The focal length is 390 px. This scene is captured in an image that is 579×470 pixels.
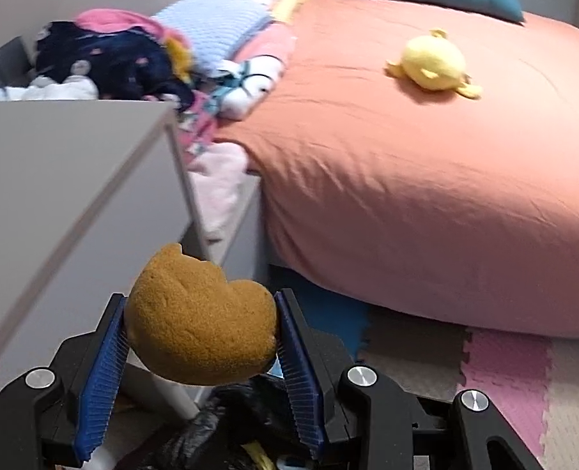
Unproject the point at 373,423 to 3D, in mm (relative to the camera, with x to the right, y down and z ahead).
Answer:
(17, 35, 67)

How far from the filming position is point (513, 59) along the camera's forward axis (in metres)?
1.145

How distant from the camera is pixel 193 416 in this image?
0.681m

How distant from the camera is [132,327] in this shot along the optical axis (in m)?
0.094

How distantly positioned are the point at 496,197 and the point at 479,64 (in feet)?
2.027

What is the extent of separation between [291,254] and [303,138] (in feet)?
0.915

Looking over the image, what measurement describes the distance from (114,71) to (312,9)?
1129 mm

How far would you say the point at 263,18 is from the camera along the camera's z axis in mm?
1049

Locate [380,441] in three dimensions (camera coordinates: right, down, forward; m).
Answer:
(0.018, 0.037, 0.062)

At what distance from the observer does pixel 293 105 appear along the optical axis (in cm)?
90.3

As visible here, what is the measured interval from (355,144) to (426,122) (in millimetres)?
205

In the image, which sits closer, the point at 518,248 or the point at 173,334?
the point at 173,334

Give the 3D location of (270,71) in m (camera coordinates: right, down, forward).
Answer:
(-0.037, -0.412, 0.935)

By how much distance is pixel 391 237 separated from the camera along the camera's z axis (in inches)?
32.74

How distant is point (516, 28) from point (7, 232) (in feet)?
6.344

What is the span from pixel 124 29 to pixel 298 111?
43.1 cm

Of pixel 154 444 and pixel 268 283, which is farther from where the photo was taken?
pixel 268 283

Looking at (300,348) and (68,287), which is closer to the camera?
(300,348)

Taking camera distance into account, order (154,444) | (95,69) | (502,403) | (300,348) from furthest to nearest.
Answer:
(502,403) → (154,444) → (95,69) → (300,348)

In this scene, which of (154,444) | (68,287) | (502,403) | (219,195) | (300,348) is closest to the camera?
(300,348)

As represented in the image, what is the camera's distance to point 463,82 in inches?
38.35

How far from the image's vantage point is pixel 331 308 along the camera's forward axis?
108.7 cm

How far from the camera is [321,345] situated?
9.3cm
